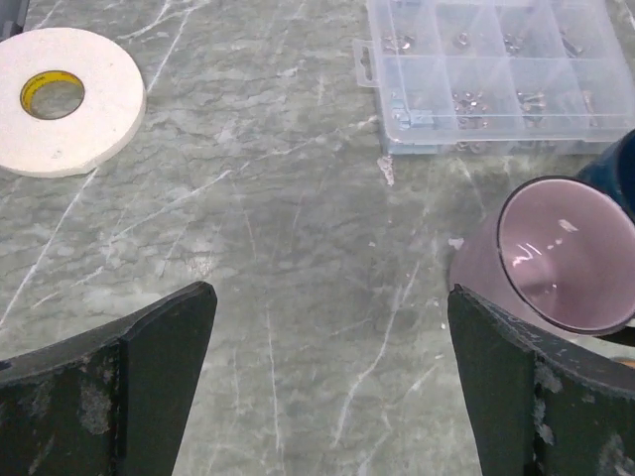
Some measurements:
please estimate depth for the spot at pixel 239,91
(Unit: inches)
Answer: 13.4 inches
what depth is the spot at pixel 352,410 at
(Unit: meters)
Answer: 0.267 meters
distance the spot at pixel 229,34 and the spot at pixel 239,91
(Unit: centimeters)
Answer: 5.8 centimeters
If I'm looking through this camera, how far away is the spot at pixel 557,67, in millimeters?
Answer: 320 millimeters
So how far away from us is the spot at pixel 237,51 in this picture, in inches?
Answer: 13.9 inches
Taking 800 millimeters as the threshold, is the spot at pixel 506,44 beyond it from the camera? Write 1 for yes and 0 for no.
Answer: 0
